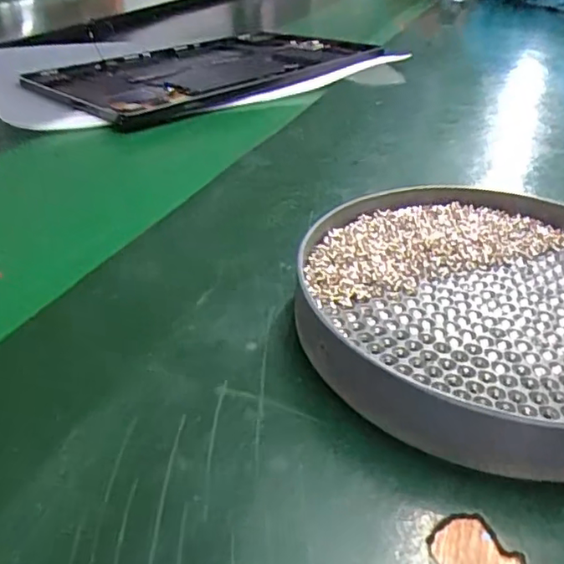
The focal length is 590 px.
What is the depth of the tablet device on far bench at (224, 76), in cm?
45.5
